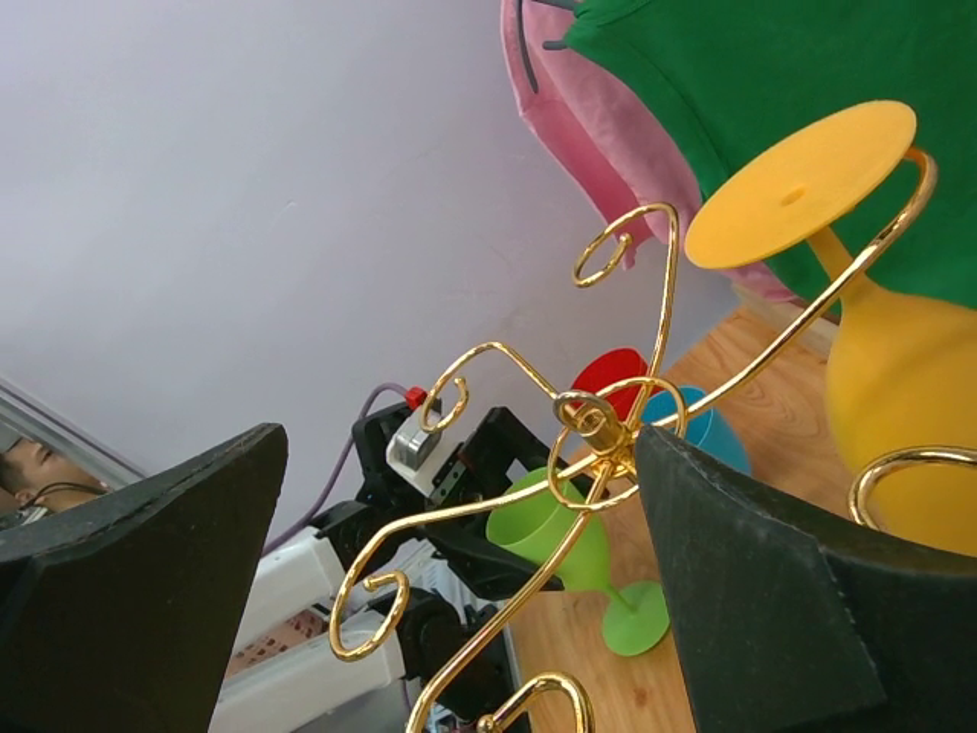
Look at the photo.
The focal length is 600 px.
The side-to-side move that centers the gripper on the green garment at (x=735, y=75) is 184 mm right.
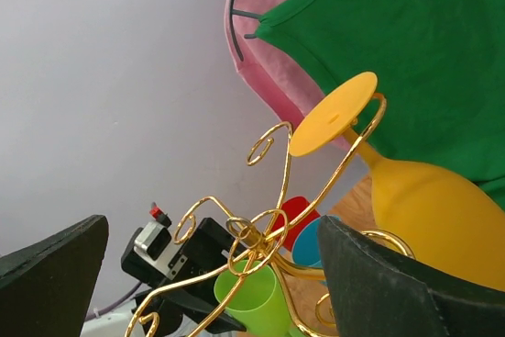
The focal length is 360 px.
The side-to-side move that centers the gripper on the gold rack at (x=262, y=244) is 31 mm right.
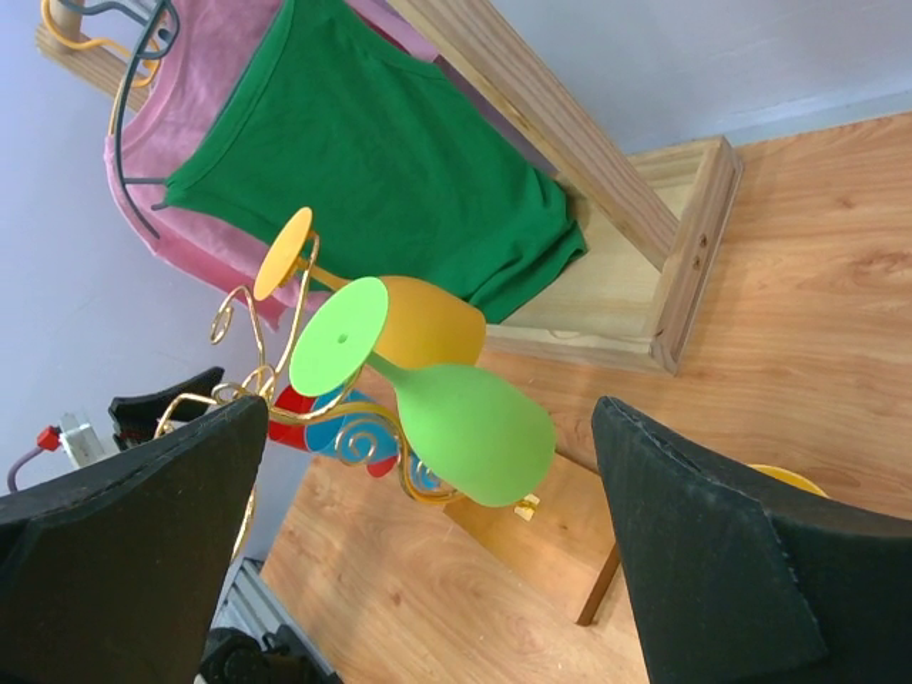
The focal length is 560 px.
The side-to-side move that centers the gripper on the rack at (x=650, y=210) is 185 mm right.
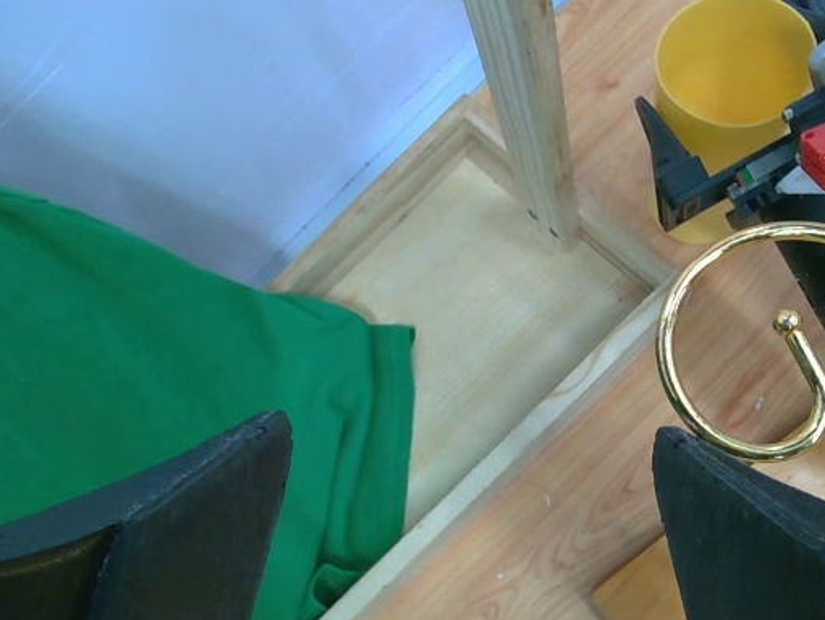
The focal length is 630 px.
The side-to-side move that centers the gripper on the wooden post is 13 mm right.
